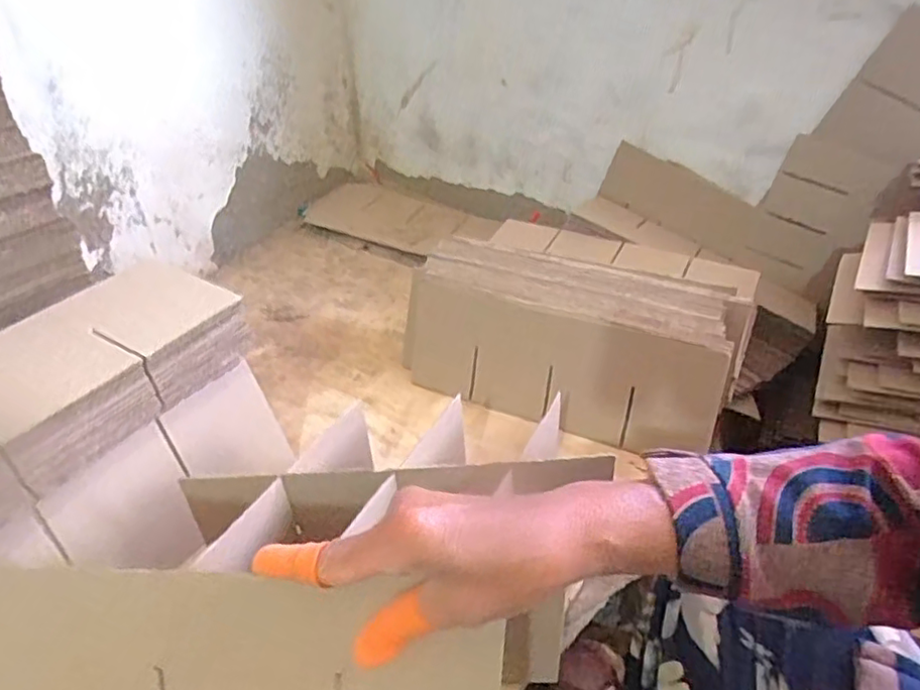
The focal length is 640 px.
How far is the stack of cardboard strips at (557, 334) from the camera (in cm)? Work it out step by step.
Edges: (409, 294), (738, 372)
Actual span ≈ 40.2 cm
Span in the image = √((738 - 409)² + (372 - 294)²) = 338 px
Depth = focal length × actual span / span in the image = 640 × 40.2 / 338 = 76.1 cm
